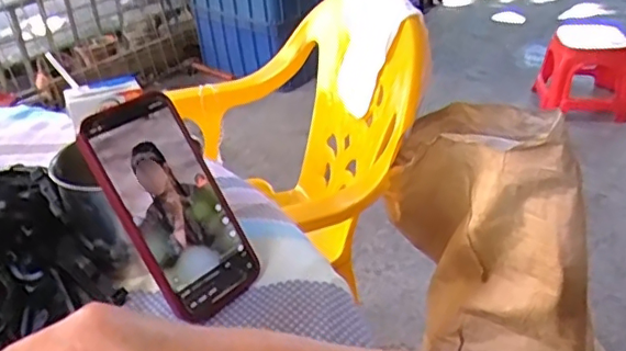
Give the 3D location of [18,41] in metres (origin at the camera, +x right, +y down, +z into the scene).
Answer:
(-0.915, -0.418, 1.938)

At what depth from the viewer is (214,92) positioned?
3.610 ft

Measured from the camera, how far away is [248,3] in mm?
1734

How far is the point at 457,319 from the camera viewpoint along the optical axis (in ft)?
3.61

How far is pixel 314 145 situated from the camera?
1.09 metres

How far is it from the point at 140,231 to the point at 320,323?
0.14 metres

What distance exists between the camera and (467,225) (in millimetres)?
997

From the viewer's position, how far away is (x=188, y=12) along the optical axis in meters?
2.04

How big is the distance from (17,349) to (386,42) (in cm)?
66.4

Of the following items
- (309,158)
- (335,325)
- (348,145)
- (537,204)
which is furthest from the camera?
(309,158)

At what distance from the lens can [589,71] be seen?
2043 mm

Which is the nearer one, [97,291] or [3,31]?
[97,291]

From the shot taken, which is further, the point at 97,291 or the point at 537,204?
the point at 537,204

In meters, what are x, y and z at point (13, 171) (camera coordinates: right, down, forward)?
(-0.241, -0.003, 0.503)

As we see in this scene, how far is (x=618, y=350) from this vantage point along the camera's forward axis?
1354 mm

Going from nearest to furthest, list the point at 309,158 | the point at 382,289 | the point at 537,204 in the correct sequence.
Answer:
1. the point at 537,204
2. the point at 309,158
3. the point at 382,289

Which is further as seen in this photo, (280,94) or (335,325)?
(280,94)

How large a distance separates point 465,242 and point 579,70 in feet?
4.21

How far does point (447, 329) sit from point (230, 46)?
1.15 m

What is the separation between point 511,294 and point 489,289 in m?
0.05

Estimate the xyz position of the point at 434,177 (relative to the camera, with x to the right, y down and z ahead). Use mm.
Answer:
(191, 3, 983)

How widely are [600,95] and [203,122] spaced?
5.195 feet

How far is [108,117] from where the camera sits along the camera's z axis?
1.394 ft
